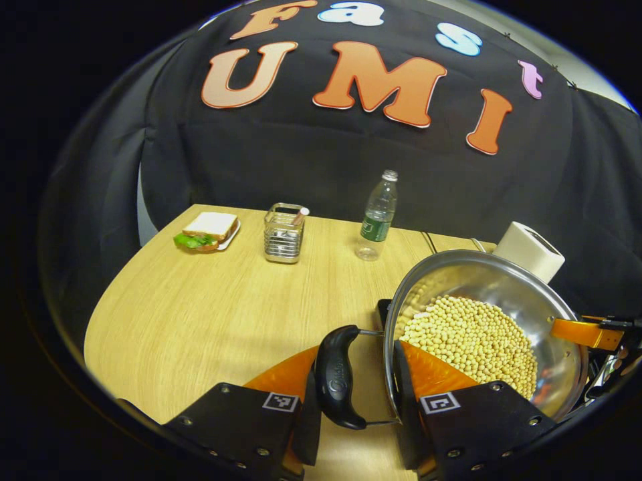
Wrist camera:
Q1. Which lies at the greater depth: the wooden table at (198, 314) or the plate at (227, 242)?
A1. The more distant is the plate.

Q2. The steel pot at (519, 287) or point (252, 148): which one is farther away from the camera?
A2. Point (252, 148), by depth.

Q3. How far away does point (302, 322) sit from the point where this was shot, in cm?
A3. 32.7 centimetres from the camera.

